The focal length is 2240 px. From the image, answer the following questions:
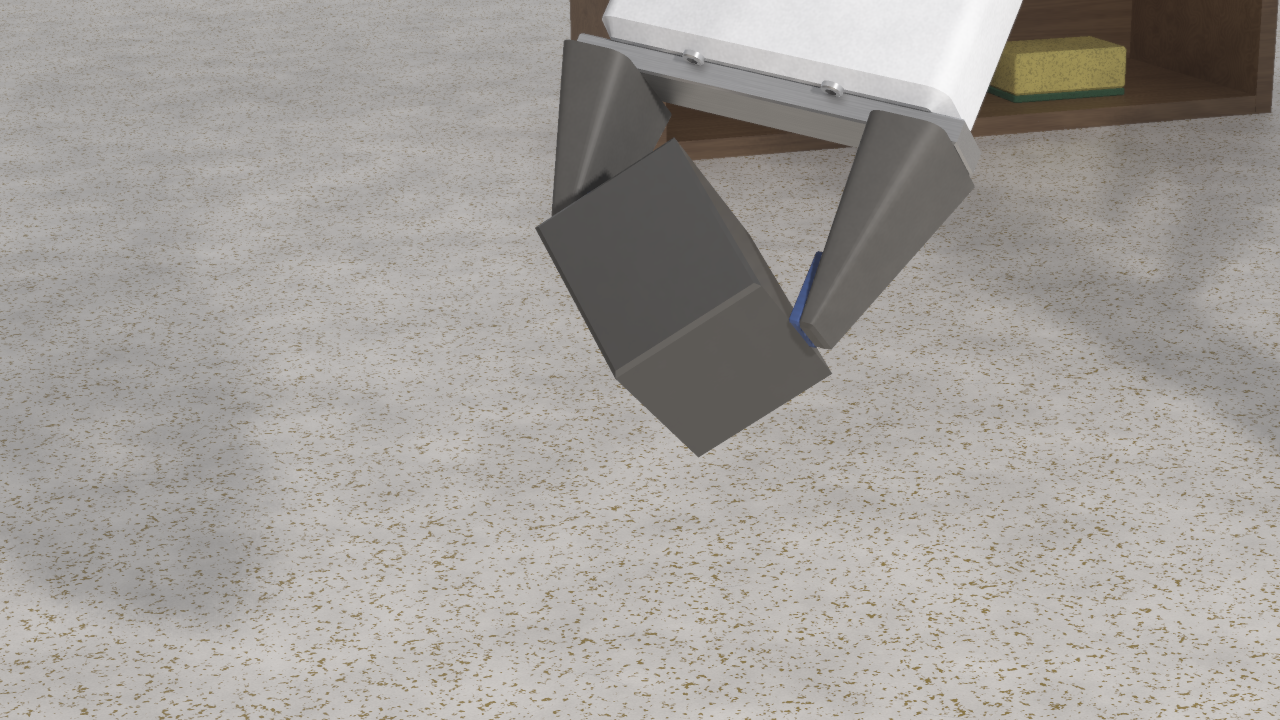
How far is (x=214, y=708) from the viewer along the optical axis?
79.2 cm

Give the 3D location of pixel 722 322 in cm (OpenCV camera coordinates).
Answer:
(1.7, -0.8, 45.1)

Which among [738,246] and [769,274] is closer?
[738,246]

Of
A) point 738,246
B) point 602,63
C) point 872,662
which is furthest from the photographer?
point 872,662

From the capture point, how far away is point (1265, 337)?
3.963 ft

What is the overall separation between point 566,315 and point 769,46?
79.8cm

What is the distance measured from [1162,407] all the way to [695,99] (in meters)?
0.650

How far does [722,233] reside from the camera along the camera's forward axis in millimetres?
453

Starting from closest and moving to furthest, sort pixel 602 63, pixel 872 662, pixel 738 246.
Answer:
pixel 738 246 < pixel 602 63 < pixel 872 662

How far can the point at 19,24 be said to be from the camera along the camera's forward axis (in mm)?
2430

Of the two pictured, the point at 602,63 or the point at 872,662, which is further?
the point at 872,662

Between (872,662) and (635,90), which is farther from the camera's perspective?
(872,662)

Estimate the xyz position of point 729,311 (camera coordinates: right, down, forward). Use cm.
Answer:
(1.8, -1.0, 44.9)

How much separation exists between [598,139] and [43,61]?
1.805 m

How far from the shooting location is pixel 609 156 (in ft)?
1.624

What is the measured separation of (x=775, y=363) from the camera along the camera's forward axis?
1.559 ft

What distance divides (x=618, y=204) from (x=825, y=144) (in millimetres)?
1260

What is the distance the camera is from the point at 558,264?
46.4 centimetres

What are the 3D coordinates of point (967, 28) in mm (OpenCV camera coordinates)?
(68, -69, 467)

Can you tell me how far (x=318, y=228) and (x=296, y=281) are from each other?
138 mm

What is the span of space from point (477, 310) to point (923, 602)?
48.0 cm

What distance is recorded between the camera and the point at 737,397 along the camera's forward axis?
0.480 m

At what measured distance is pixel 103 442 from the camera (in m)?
1.074
